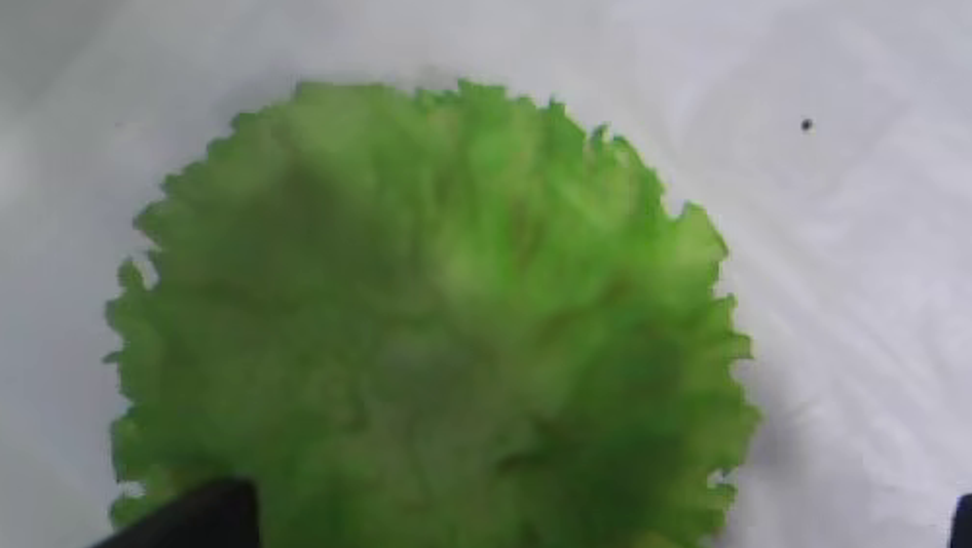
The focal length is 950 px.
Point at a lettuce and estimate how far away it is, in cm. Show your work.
Pixel: (429, 391)
Edge pixels: (116, 419), (749, 400)
Size in the image = √((749 - 116)² + (419 - 400)²) = 633 px
Real size ≈ 11.4 cm
Distance from the camera = focal length · real size / size in the image = 950 · 11.4 / 633 = 17.1 cm
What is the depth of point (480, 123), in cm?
16.8
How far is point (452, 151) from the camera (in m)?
0.168
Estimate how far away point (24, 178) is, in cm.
19.9
